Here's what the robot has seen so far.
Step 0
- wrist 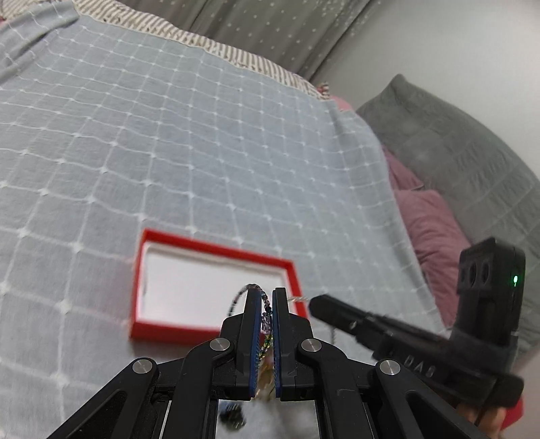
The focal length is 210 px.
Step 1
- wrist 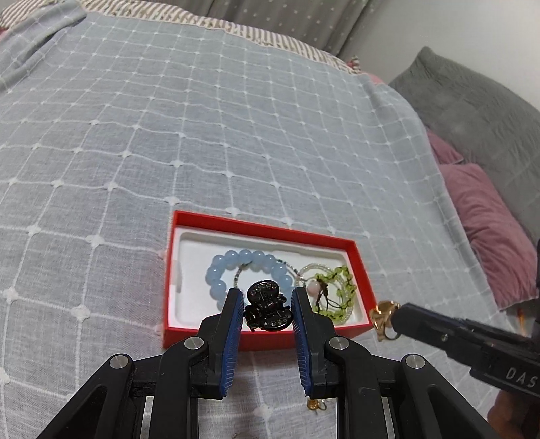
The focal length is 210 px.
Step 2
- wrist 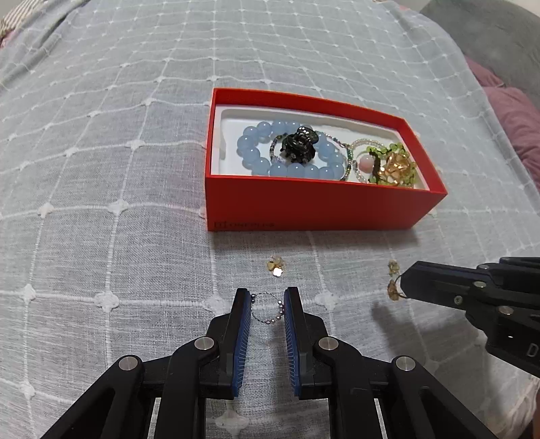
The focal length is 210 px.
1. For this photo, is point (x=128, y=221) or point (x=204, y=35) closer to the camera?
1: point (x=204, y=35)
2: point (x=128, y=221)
2
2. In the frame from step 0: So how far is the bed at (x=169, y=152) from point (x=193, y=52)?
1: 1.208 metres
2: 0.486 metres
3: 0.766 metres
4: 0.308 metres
2
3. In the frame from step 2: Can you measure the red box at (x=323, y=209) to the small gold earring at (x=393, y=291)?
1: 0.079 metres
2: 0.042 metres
1
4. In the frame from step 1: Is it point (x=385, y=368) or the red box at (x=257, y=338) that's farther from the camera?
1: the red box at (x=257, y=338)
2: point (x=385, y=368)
1
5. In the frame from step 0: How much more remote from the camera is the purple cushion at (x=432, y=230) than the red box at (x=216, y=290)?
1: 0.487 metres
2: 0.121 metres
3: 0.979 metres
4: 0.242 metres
1
